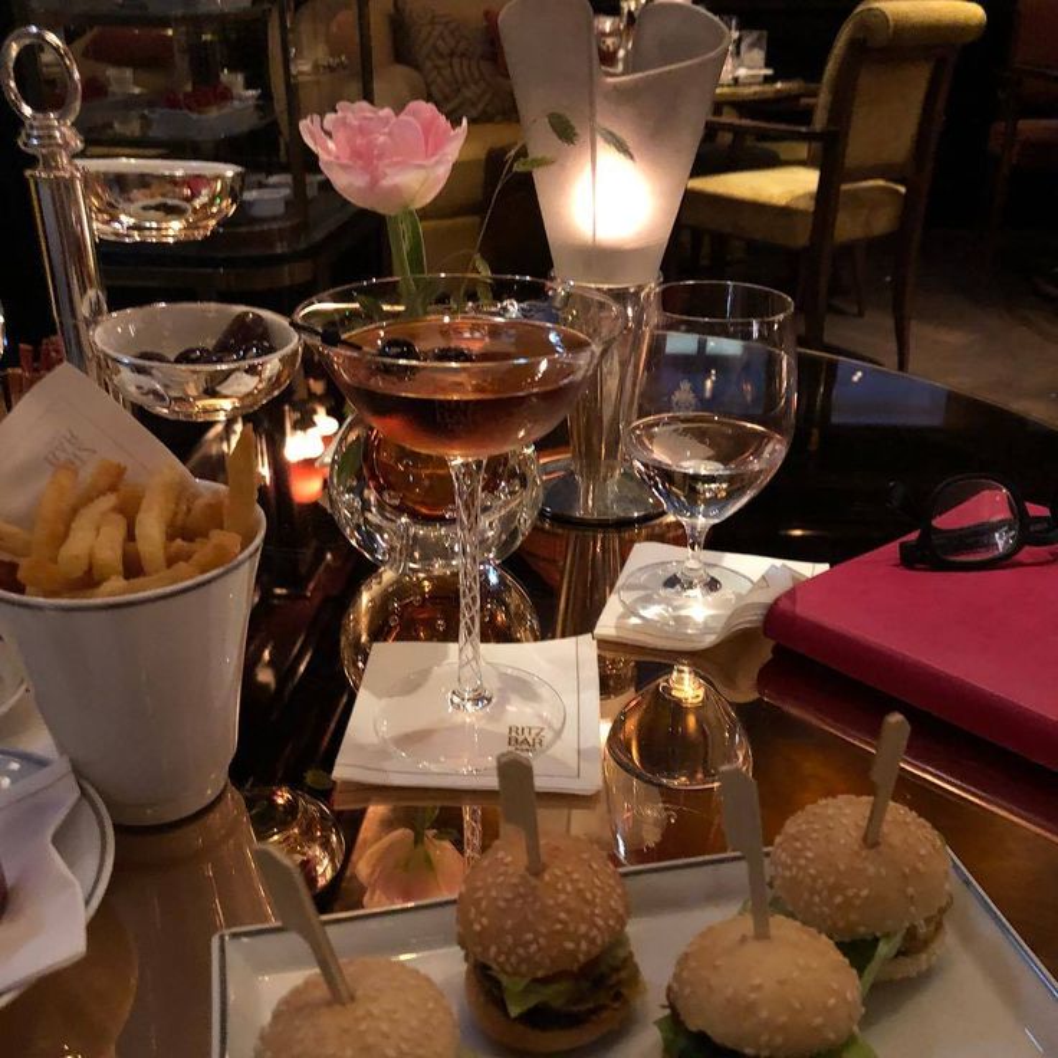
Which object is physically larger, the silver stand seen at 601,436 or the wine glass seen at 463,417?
Larger one: the wine glass.
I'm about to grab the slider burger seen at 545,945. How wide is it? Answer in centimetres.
About 4.8 cm, judging by the image.
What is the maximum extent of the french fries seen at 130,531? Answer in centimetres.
Roughly 8.4 cm.
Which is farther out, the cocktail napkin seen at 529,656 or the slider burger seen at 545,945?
The cocktail napkin is further.
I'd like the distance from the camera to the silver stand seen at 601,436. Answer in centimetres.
Roughly 80.8 cm from the viewpoint.
